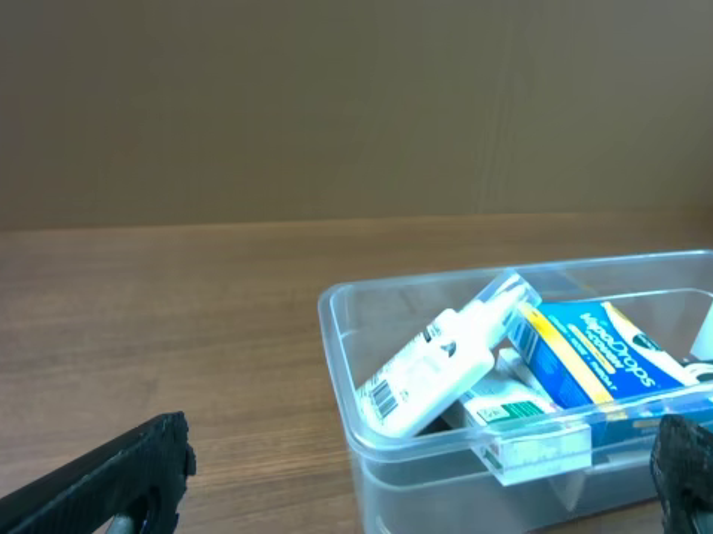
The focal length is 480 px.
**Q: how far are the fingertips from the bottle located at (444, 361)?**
177 millimeters

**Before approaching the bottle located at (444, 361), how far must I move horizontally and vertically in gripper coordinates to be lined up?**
11 millimeters to the right, then 94 millimeters down

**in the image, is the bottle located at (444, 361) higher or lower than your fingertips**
higher

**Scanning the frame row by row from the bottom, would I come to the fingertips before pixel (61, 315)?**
yes

